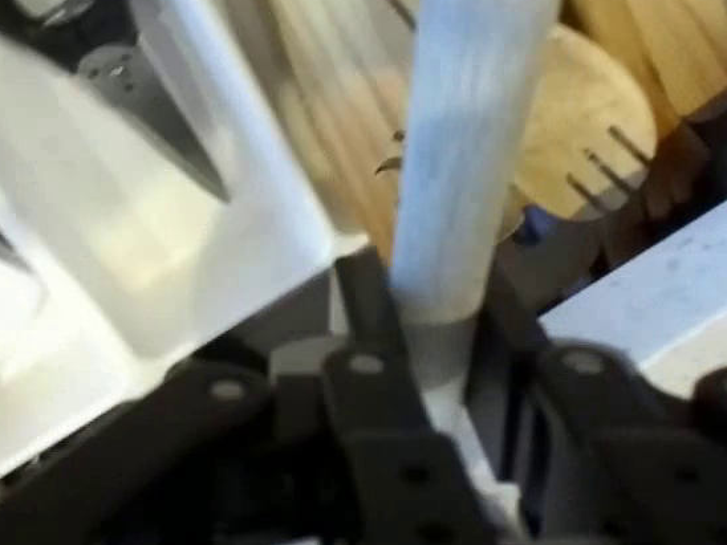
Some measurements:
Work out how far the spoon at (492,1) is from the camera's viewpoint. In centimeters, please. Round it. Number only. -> 11
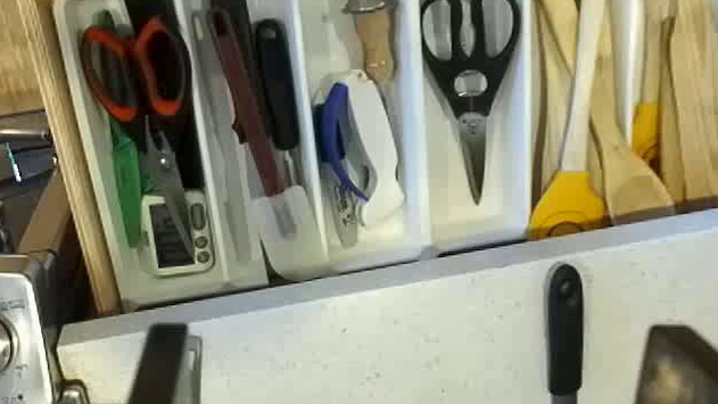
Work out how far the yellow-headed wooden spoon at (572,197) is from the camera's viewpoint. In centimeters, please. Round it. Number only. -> 80
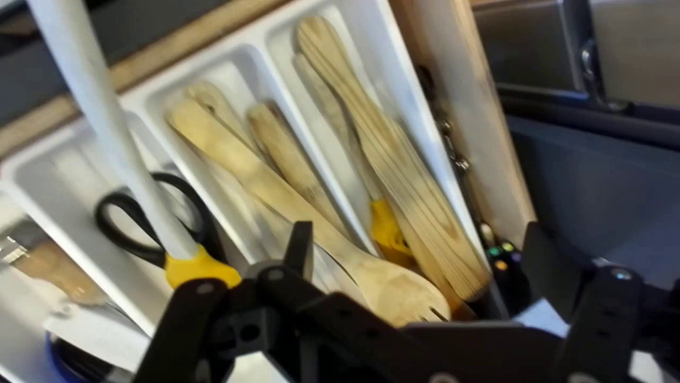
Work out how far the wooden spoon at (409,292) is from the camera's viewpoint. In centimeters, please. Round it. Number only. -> 36
